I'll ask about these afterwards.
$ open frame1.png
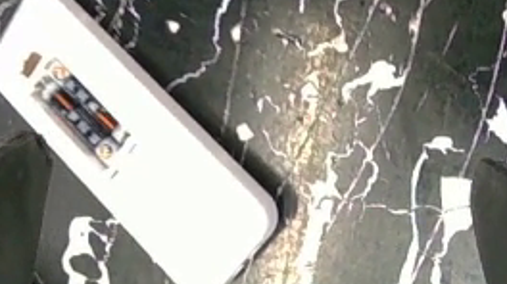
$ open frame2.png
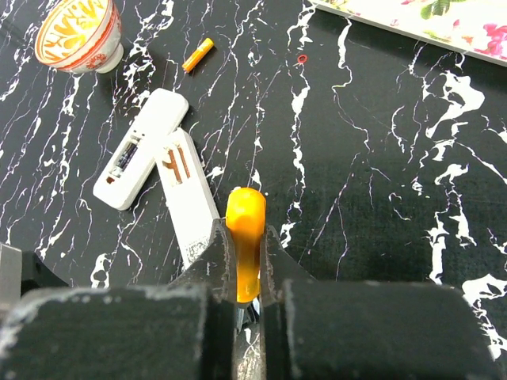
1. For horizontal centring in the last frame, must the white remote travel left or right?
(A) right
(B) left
A
